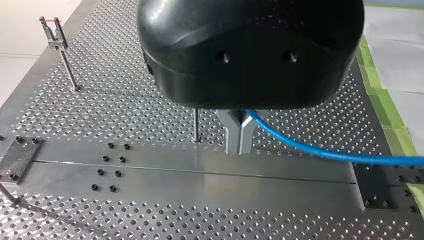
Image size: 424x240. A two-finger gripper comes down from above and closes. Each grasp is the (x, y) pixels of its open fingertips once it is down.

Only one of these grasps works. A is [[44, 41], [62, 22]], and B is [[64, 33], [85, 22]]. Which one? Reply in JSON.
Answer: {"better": "A", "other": "finger_hits_object"}

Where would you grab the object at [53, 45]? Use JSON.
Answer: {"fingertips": [[42, 38], [63, 27]]}

